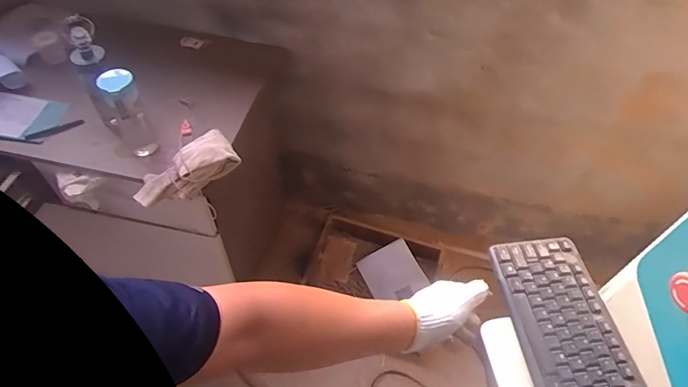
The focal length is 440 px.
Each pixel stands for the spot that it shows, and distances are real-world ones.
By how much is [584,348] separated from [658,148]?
1.02 m

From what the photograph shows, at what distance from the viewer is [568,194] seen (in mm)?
1506

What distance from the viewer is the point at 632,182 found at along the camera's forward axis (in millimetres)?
1393

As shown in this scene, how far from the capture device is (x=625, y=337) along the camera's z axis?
0.57 m

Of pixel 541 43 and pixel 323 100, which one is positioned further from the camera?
pixel 323 100

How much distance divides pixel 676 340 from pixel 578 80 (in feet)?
3.13

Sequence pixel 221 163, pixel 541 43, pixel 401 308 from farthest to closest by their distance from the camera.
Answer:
pixel 541 43, pixel 221 163, pixel 401 308

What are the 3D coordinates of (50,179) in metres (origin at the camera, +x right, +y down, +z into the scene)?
(-0.666, -0.032, 1.003)

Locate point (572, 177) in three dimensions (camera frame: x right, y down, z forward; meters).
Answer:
(0.759, -0.054, 1.464)

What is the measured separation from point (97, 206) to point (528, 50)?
3.837ft

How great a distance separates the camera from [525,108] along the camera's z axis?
1355mm

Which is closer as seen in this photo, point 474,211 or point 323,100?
point 323,100

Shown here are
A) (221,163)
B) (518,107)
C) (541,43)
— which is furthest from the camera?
(518,107)

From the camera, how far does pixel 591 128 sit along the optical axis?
1340 mm

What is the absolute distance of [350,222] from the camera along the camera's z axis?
1.77 metres

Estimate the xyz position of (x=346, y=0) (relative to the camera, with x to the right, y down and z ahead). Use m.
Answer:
(0.005, -0.516, 1.179)

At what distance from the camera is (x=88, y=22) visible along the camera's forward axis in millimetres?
953

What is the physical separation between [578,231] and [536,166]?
31.3cm

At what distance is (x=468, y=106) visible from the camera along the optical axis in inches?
54.51

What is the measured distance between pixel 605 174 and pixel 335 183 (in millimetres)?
915

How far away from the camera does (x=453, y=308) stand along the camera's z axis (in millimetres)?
547

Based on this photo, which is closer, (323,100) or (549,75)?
(549,75)

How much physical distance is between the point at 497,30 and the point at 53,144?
1.13m
